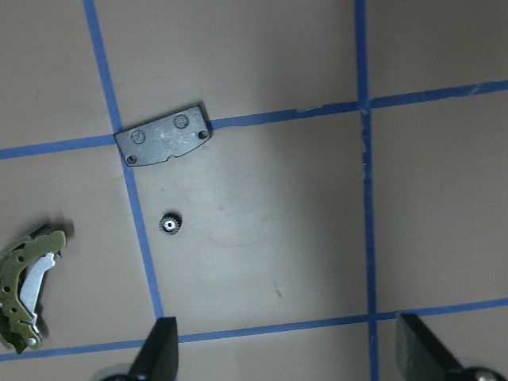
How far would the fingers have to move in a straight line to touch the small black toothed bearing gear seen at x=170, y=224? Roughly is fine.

Distance from the claw tips to the small black toothed bearing gear seen at x=170, y=224 is estimated at 0.25 meters.

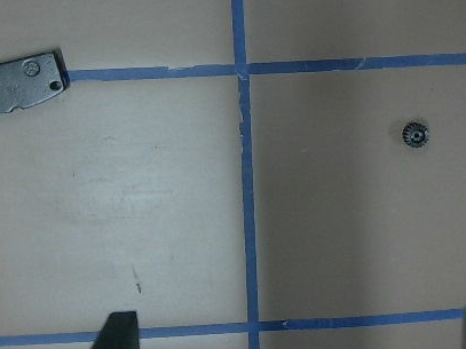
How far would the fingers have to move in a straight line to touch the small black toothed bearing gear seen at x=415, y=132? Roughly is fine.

Distance from the claw tips to the small black toothed bearing gear seen at x=415, y=132 is estimated at 0.33 meters.

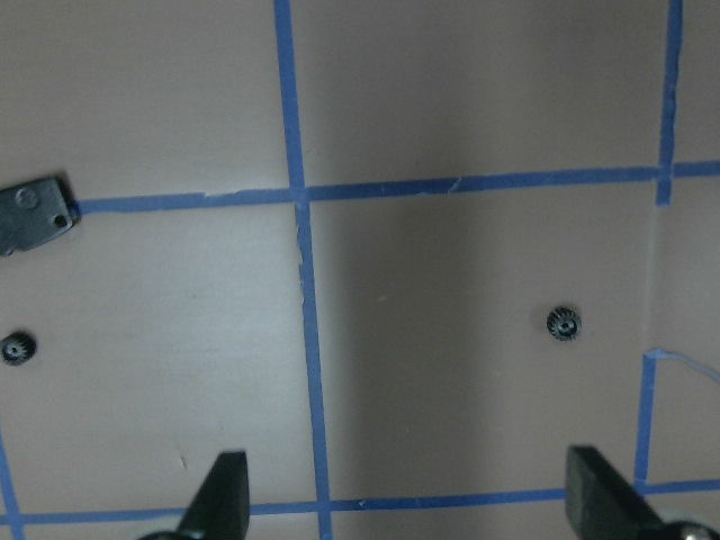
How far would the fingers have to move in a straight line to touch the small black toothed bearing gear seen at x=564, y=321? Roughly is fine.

Distance from the claw tips to the small black toothed bearing gear seen at x=564, y=321 is estimated at 0.24 meters.

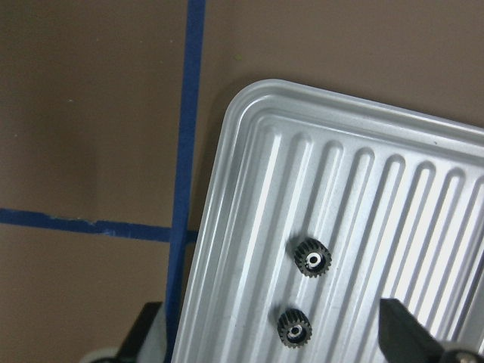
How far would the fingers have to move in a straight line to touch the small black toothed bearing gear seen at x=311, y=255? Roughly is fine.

Distance from the claw tips to the small black toothed bearing gear seen at x=311, y=255 is estimated at 0.07 meters.

